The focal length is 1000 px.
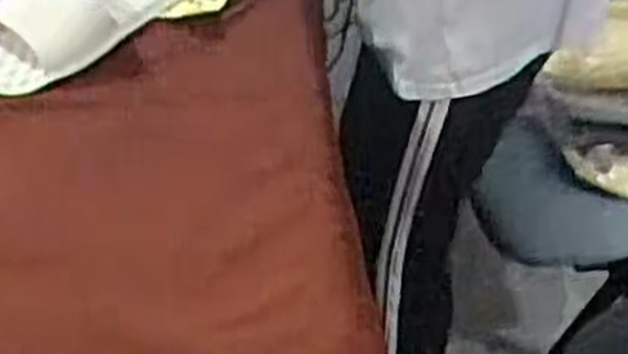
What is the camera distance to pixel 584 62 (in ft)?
4.377

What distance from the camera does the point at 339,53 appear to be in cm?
141.7

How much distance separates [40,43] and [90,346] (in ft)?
1.201

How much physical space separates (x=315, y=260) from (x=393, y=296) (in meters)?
0.438

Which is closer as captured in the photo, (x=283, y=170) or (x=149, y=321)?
(x=149, y=321)

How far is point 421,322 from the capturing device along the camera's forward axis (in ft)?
5.356

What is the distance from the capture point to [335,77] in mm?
1457

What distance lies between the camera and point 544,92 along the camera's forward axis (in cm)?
132.2

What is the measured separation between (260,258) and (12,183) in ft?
0.749

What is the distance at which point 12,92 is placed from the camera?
97.1 cm

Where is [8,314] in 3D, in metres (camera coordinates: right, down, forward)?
(-0.244, 0.110, 0.779)

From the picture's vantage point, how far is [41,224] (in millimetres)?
833

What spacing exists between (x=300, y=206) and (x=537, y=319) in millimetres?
969

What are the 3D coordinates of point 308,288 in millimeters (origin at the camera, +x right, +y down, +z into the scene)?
(-5, 97, 866)

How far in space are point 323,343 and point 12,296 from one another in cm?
26.6

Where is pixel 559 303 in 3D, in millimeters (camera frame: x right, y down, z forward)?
(407, 213, 1719)

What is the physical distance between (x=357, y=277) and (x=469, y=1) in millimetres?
448

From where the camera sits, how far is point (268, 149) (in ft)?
2.932

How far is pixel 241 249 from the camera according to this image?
2.813 ft
